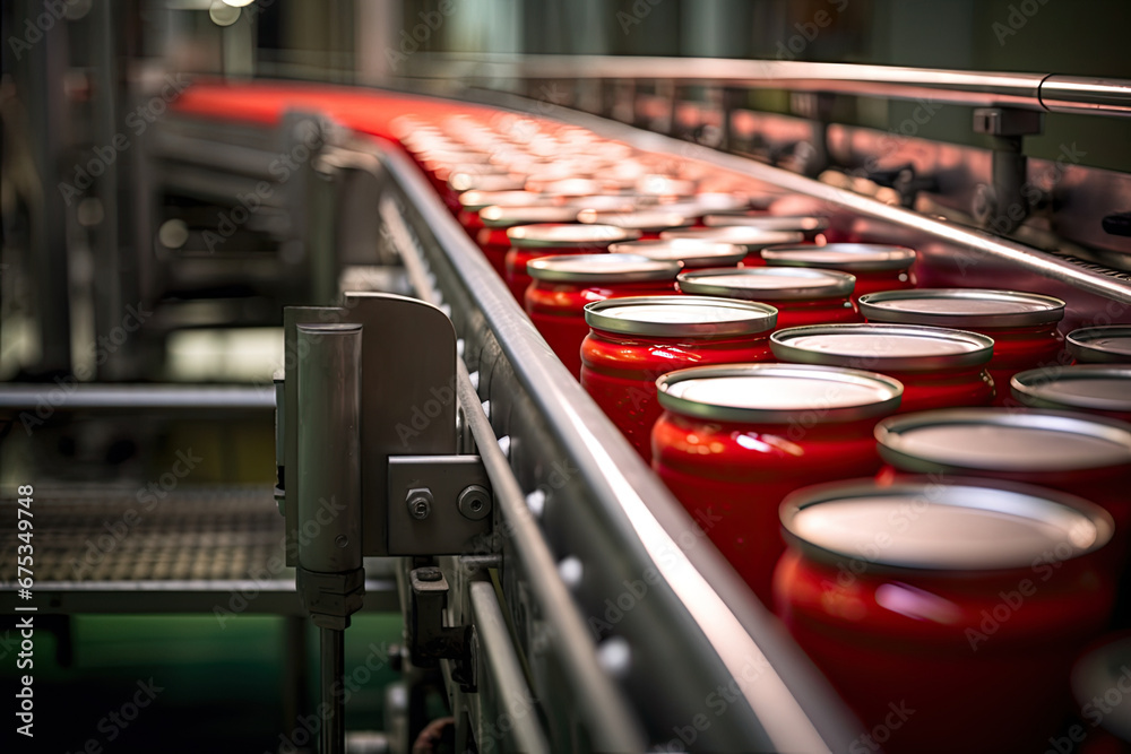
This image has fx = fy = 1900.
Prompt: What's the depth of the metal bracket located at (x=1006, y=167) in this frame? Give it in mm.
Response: From the viewpoint of this photo, the metal bracket located at (x=1006, y=167) is 972mm away.

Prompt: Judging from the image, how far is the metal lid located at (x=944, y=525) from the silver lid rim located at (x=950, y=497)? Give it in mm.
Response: The vector from the metal lid located at (x=944, y=525) to the silver lid rim located at (x=950, y=497) has a length of 15mm.

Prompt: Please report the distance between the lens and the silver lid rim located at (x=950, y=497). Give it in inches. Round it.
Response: In camera coordinates, the silver lid rim located at (x=950, y=497) has a depth of 18in.

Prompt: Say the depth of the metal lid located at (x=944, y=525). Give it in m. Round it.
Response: The metal lid located at (x=944, y=525) is at a depth of 0.44m.

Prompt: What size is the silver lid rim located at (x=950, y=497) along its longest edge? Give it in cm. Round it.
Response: The real-world length of the silver lid rim located at (x=950, y=497) comes to approximately 8cm.

